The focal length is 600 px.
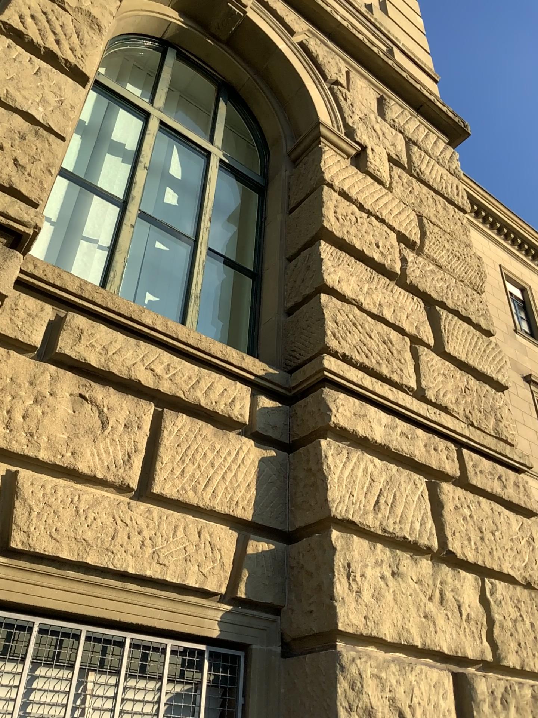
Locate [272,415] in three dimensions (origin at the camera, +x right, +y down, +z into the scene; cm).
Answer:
(2, 36, 338)

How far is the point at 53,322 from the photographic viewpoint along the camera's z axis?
9.10ft

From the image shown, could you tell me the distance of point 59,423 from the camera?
2.56 m

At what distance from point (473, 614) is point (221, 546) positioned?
1411mm

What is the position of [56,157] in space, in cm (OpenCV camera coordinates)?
(-101, -93, 285)

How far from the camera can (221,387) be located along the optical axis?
3.21m

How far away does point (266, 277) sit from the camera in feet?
14.3

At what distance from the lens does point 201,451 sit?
2.98m

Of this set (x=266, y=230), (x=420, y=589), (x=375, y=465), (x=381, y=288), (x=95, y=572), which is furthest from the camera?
(x=266, y=230)

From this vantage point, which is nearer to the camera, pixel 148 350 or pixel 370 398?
pixel 148 350

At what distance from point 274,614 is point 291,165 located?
3.41 meters

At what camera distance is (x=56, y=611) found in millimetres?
2314

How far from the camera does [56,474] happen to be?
2484 millimetres

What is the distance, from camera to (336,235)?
4125mm

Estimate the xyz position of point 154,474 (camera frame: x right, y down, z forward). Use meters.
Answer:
(-0.53, 0.57, 2.77)

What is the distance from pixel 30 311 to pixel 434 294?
10.1ft

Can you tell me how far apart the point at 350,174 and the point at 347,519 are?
286 cm

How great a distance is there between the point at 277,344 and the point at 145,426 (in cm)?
128

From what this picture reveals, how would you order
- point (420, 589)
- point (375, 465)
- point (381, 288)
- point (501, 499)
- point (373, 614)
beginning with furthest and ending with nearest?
1. point (381, 288)
2. point (501, 499)
3. point (375, 465)
4. point (420, 589)
5. point (373, 614)

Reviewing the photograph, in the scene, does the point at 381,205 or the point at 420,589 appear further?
the point at 381,205

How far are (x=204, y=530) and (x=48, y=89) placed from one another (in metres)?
2.31

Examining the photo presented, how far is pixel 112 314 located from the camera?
2.99 meters
